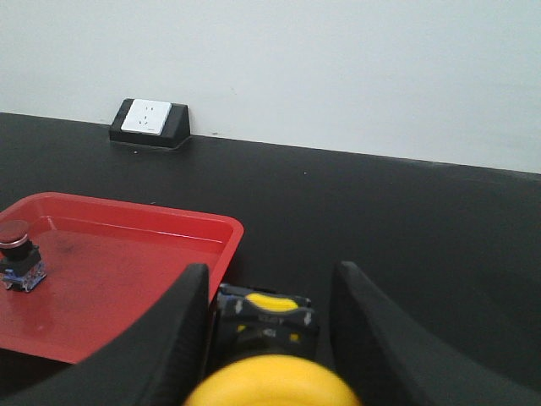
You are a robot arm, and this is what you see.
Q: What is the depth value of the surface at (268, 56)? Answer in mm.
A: 839
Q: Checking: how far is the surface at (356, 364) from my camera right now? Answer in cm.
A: 10
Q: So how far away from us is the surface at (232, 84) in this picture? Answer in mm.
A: 883
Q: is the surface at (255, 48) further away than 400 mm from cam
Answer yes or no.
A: yes
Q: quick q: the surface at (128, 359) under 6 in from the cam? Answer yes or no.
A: yes
